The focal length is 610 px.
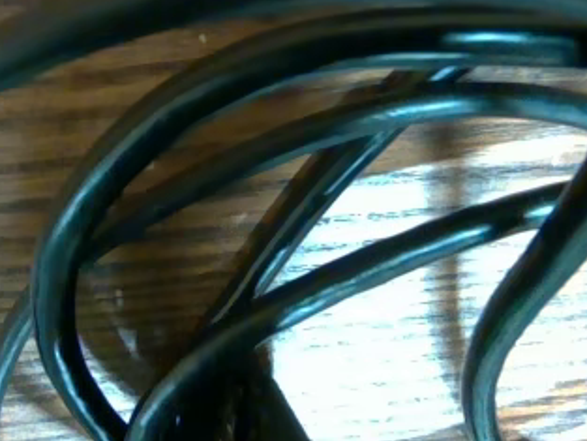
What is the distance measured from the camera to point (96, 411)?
87 mm

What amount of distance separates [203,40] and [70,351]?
0.045 m

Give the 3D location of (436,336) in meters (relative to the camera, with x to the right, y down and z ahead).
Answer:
(0.021, 0.017, 0.095)

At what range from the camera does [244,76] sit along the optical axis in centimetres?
6.2

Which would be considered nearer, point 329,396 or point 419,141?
point 419,141

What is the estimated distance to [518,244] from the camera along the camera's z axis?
87 mm

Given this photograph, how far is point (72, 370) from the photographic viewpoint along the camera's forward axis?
82 mm

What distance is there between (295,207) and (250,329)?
1.8 cm

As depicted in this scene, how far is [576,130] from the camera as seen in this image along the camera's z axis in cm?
7.8

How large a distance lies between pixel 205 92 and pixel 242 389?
4.3 centimetres

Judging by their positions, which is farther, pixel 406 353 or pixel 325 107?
pixel 406 353

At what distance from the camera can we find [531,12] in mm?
58

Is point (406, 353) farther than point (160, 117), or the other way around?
point (406, 353)

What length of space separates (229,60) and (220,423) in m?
0.043

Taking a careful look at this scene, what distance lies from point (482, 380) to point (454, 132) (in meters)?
0.035

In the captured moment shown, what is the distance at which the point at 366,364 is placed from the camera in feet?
0.317

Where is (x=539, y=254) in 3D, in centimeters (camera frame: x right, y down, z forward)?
(2.6, 0.3, 6.6)

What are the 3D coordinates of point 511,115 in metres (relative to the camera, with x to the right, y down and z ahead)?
(0.024, -0.012, 0.070)

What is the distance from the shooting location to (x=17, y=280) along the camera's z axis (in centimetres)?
8.0

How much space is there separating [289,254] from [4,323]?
4.1 cm

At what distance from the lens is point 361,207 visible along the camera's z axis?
8.1cm
